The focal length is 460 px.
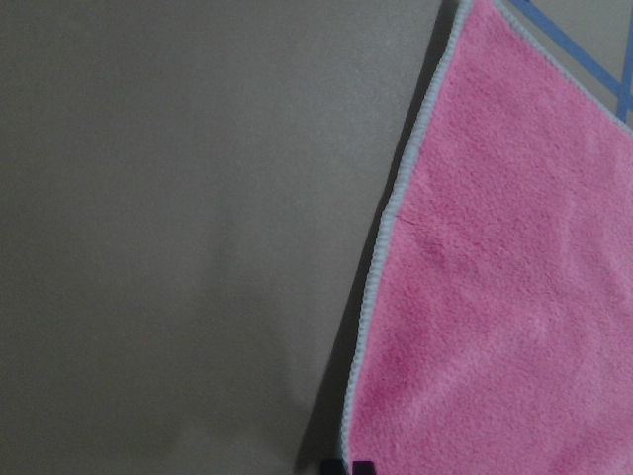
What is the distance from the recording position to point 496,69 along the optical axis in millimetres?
228

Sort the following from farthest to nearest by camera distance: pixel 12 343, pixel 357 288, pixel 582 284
pixel 582 284 > pixel 357 288 > pixel 12 343

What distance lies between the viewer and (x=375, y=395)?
0.179 m

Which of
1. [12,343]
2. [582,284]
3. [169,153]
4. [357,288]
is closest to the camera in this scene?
[12,343]

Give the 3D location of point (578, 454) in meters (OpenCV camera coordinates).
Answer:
(0.129, 0.106, 0.225)

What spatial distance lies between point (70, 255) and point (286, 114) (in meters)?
0.090

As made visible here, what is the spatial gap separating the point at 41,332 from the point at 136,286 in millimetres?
29

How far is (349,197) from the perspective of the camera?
186 mm

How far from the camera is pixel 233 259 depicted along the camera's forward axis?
0.162 metres

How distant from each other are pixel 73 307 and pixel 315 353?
84 mm

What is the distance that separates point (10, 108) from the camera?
0.446 feet

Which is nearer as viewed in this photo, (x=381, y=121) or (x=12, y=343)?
(x=12, y=343)

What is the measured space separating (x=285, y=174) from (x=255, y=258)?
0.112 ft

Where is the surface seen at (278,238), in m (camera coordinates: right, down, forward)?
(-0.014, 0.000, 0.170)

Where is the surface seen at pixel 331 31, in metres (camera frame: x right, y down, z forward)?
(0.006, -0.086, 0.189)

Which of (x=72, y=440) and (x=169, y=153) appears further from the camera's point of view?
(x=169, y=153)

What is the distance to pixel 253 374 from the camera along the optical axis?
0.162 meters

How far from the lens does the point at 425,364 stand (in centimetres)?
18.8

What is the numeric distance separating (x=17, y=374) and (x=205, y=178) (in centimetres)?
8.1

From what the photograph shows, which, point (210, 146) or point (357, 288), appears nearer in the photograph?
point (210, 146)

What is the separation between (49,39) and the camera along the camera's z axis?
142mm

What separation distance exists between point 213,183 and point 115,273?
0.044 meters

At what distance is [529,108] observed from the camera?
0.771ft
